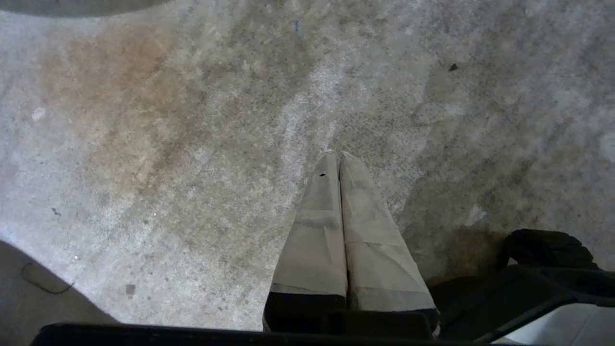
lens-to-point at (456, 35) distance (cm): 47
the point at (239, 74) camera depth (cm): 50
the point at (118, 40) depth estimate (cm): 50
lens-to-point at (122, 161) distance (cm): 53
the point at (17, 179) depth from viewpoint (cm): 55
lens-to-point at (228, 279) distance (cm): 56
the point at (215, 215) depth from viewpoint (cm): 54
